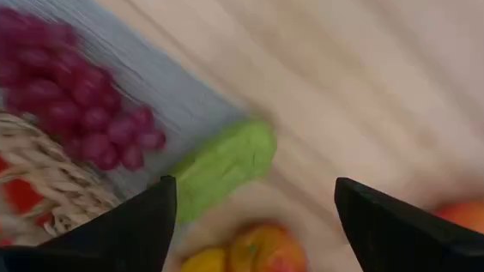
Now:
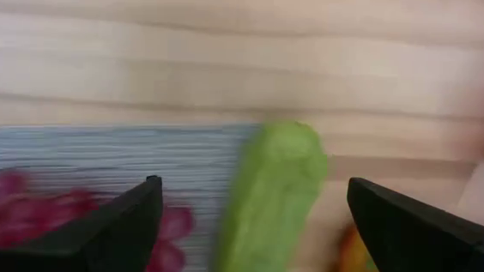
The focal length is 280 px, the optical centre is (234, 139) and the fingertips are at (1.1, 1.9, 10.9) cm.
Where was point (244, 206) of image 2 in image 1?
[204, 154]
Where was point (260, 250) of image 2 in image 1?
[193, 189]
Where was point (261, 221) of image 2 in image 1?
[208, 171]
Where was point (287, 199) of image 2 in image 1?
[232, 168]
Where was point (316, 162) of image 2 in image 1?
[264, 157]
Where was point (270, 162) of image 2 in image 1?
[238, 138]
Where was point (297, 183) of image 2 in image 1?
[245, 162]
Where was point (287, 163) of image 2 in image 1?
[247, 145]
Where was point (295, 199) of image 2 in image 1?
[237, 172]
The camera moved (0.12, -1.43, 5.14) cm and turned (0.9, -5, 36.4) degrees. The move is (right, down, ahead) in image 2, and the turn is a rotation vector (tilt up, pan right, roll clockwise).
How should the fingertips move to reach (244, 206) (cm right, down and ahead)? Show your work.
Same point in image 1: (204, 154)
Lens distortion: small
Without the rotation = (204, 154) rotated by (-0.9, 5, -36.4) degrees = (243, 165)
Shift in y = 165 - 206 = -41 px
Pixels from centre = 165 - 139 = 26 px
Depth = (focal length * move down - pixels from centre * move ahead) / shift = (280 * (-1.43) - 26 * 5.14) / (-41) = (-400.4 - 133.64) / (-41) = -534.04 / (-41) = 13.0 cm
Right of the camera = (x - centre x) * depth / focal length = (244 - 234) * 13.0 / 280 = 0.5 cm
Down from the camera = (y - centre y) * depth / focal length = (206 - 139) * 13.0 / 280 = 3.1 cm
From the fingertips = (right, down, depth) - fingertips = (0.5, 3.1, 13.0) - (1.1, 1.9, 10.9) = (-0.6, 1.2, 2.1) cm
Between the fingers? no
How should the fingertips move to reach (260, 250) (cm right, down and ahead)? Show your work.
Same point in image 1: (193, 189)
Lens distortion: small
Without the rotation = (193, 189) rotated by (-0.9, 5, -36.4) degrees = (255, 200)
Shift in y = 200 - 250 = -50 px
Pixels from centre = 200 - 139 = 61 px
Depth = (focal length * move down - pixels from centre * move ahead) / shift = (280 * (-1.43) - 61 * 5.14) / (-50) = (-400.4 - 313.54) / (-50) = -713.94 / (-50) = 14.3 cm
Right of the camera = (x - centre x) * depth / focal length = (260 - 234) * 14.3 / 280 = 1.3 cm
Down from the camera = (y - centre y) * depth / focal length = (250 - 139) * 14.3 / 280 = 5.7 cm
From the fingertips = (right, down, depth) - fingertips = (1.3, 5.7, 14.3) - (1.1, 1.9, 10.9) = (0.2, 3.8, 3.4) cm
Between the fingers? no
